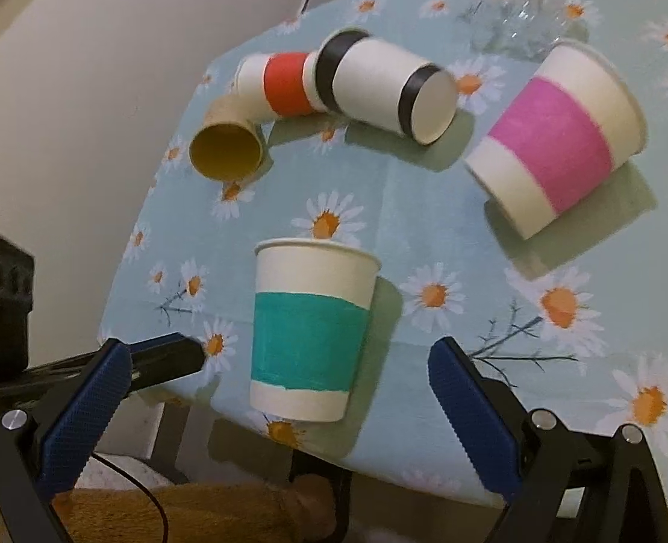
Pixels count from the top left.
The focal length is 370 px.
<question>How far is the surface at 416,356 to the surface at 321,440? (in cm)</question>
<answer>7.8</answer>
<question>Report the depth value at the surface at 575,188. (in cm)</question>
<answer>15.0</answer>
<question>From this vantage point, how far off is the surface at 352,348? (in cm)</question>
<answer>20.0</answer>
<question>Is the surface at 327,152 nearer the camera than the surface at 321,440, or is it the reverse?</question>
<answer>surface at 321,440</answer>
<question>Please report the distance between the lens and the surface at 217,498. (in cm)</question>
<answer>40.1</answer>
